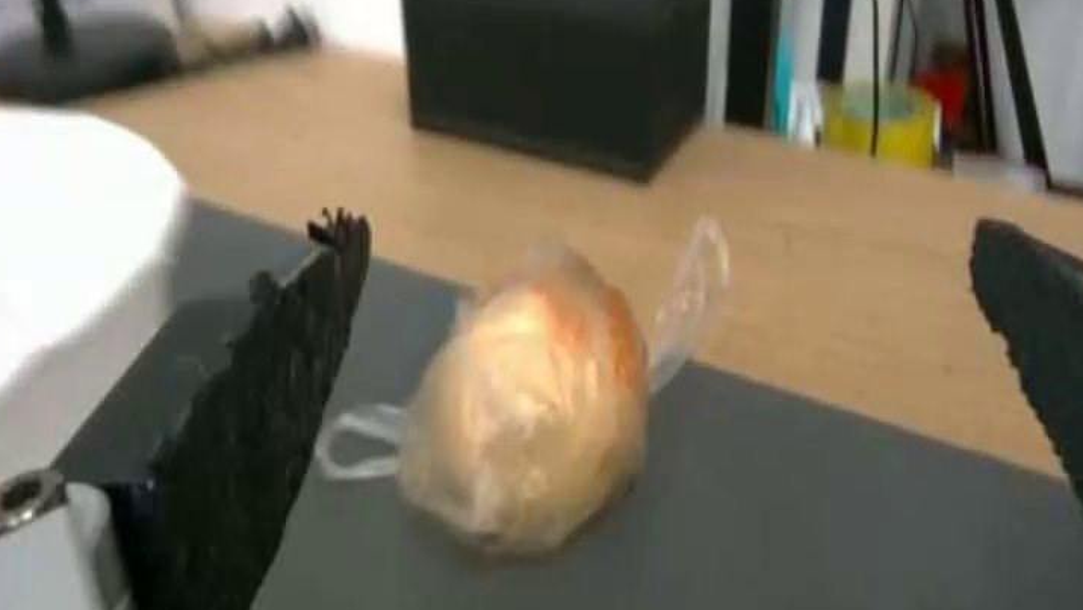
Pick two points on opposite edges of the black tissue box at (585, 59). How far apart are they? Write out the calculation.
True size ≈ 22.3 cm
Opposite edges: (406, 37), (706, 75)
Size in pixels = √((706 - 406)² + (75 - 37)²) = 302 px
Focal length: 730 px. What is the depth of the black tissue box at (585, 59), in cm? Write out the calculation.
Depth = focal length × true size / size in pixels = 730 × 22.3 / 302 = 53.9 cm
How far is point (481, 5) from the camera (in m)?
0.505
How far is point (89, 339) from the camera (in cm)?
19.9
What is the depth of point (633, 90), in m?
0.476
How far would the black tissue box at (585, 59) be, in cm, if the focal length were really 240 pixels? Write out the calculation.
Depth = focal length × true size / size in pixels = 240 × 22.3 / 302 = 17.7 cm
